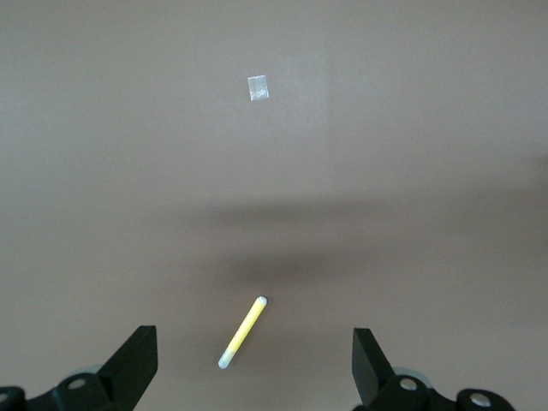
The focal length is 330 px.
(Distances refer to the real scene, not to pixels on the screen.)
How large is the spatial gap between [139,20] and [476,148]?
0.473m

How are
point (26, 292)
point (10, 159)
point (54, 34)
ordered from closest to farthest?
point (54, 34), point (10, 159), point (26, 292)

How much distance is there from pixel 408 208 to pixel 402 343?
213 millimetres

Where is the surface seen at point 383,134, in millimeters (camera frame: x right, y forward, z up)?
(143, 443, 100)

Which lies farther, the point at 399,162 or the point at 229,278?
the point at 229,278

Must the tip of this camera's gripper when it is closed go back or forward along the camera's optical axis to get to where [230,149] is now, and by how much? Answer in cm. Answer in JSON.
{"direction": "forward", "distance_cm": 29.0}

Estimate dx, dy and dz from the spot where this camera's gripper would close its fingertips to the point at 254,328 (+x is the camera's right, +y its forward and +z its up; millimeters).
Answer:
(-23, 346, -121)

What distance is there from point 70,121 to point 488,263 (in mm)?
623

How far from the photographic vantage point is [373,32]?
41.7 cm

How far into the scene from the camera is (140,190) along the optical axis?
1.545ft

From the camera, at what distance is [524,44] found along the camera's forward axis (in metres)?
0.414

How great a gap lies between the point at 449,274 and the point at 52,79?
0.618m

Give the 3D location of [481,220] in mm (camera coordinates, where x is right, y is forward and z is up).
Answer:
(288, 463, -16)

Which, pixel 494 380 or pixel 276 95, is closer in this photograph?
pixel 276 95

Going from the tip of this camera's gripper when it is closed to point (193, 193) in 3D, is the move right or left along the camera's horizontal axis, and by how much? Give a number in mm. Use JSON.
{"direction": "left", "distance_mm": 107}

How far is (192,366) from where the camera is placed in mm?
529

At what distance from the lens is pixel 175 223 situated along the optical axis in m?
0.479

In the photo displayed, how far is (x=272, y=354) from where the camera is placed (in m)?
0.519

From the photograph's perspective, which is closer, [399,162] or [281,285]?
[399,162]

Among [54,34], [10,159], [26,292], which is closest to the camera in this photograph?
[54,34]

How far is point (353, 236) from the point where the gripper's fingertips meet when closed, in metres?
0.333

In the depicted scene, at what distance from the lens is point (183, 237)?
483 millimetres

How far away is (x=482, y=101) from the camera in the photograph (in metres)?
0.430

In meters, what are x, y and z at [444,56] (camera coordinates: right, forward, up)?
(0.215, 0.420, 0.194)

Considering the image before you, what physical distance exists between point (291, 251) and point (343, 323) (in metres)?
0.140

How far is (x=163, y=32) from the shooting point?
42.6 centimetres

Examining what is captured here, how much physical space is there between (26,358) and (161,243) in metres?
0.311
